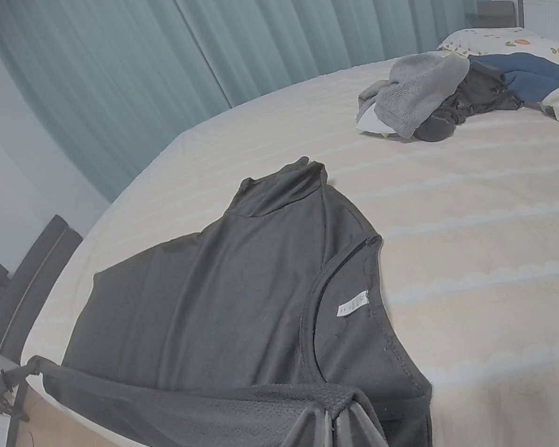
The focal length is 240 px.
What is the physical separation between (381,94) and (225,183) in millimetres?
342

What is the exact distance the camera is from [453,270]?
0.585 ft

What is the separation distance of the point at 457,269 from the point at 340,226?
13.4 centimetres

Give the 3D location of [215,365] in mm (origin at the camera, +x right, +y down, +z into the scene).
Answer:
(-69, 136, 215)

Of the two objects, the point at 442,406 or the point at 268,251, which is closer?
the point at 442,406

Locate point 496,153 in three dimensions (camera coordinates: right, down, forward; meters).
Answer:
(0.296, -0.117, 0.266)

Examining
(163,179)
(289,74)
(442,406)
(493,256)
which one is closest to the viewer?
(442,406)

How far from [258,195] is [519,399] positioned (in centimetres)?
40.5

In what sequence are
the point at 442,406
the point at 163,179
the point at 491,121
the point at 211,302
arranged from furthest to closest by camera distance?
1. the point at 163,179
2. the point at 491,121
3. the point at 211,302
4. the point at 442,406

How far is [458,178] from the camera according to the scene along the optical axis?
25.9 centimetres

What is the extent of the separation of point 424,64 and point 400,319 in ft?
1.381

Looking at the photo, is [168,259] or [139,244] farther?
[139,244]

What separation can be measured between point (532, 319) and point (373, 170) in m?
0.274

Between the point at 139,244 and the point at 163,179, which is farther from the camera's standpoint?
the point at 163,179

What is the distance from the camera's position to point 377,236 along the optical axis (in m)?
0.238

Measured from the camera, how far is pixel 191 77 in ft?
4.980

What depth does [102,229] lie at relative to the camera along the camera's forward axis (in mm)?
829

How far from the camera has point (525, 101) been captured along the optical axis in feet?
1.054

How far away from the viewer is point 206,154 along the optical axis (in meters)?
0.798

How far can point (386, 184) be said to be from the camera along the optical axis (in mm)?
305

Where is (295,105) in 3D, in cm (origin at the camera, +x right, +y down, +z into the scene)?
(4.3, -40.3, 82.0)

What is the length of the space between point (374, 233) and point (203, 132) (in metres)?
1.130

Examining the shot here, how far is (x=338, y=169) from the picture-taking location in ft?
1.241
